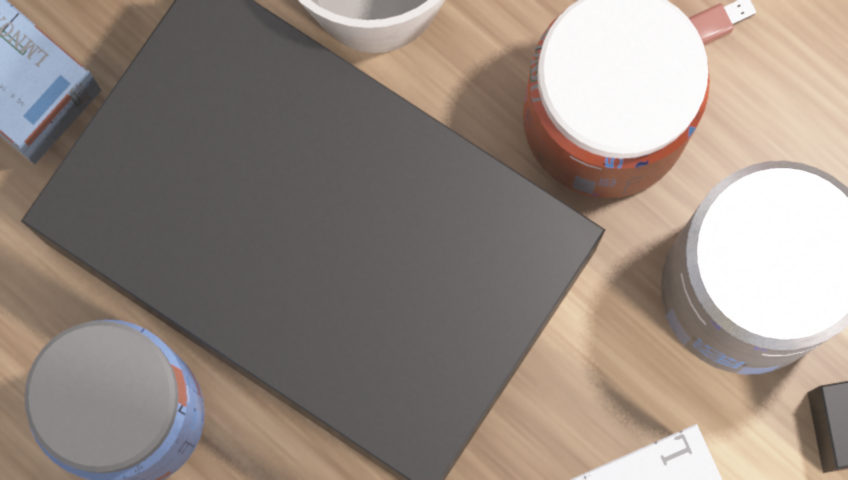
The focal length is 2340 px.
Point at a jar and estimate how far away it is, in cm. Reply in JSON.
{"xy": [615, 95], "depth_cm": 92.1}
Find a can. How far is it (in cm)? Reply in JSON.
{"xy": [761, 268], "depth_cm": 89.7}
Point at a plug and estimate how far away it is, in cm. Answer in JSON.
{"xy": [721, 19], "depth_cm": 101.4}
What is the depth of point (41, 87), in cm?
98.2
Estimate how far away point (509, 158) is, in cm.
101.6
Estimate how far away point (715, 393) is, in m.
1.00
